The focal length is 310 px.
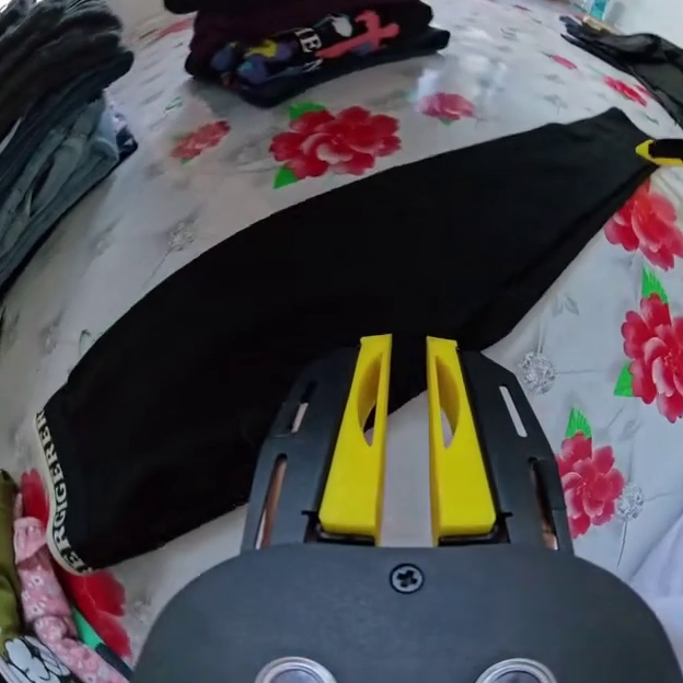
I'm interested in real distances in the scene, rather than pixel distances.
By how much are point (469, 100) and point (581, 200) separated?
212 mm

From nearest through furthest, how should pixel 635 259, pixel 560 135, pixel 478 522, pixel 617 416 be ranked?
pixel 478 522
pixel 617 416
pixel 635 259
pixel 560 135

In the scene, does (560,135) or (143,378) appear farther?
(560,135)

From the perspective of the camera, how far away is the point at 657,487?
14.2 cm

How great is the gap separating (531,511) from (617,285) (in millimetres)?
279

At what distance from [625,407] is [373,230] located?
262mm

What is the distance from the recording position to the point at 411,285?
0.748ft

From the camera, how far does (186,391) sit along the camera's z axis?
0.22 metres

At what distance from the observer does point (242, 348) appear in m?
0.23

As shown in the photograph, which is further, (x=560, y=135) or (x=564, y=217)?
(x=560, y=135)

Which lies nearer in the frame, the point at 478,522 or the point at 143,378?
the point at 478,522

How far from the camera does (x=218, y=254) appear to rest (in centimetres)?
25.7

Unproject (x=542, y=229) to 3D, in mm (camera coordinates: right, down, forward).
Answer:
(183, -108, 233)

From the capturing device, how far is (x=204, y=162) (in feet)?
1.01

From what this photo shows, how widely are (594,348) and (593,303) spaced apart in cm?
4.4

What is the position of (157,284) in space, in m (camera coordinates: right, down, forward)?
(-0.169, -0.050, 0.255)

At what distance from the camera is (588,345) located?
195 mm

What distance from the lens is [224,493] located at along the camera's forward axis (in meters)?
0.19

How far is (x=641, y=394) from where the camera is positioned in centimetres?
17.2

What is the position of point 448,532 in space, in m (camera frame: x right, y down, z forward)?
(0.021, 0.042, 0.057)

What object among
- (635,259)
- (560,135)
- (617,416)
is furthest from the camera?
(560,135)

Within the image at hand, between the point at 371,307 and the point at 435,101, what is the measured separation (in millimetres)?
312

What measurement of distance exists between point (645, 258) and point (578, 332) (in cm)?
15.1
